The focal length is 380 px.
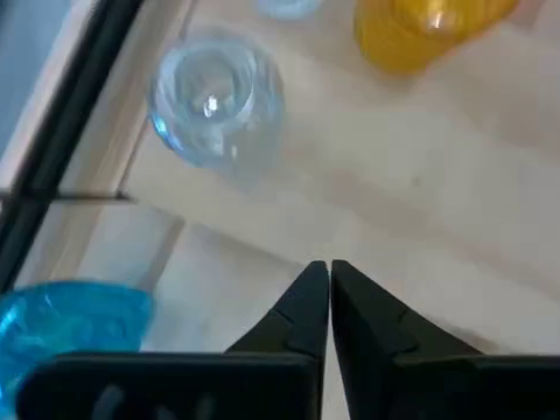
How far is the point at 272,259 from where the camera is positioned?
0.29 m

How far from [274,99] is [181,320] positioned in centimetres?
17.7

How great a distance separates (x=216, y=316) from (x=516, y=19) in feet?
1.08

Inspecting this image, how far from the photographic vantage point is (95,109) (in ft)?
0.93

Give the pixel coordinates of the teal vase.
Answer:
(50, 333)

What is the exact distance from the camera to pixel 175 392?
1.37 inches

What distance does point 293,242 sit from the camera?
9.59 inches

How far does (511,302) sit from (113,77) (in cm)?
32.4

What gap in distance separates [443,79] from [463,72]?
1.4cm

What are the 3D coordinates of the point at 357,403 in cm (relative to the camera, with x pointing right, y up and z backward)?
(1.6, -3.9, -7.5)

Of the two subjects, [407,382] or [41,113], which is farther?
[41,113]

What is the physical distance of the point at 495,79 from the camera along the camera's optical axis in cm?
24.1

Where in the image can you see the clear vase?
[214, 99]

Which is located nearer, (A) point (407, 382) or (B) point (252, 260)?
(A) point (407, 382)

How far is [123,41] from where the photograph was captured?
280 millimetres

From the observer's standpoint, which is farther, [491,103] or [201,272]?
[201,272]

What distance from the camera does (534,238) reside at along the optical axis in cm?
24.5

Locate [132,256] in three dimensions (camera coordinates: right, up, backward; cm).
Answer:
(-11.1, -3.5, -28.8)

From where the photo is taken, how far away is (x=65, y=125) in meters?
0.27
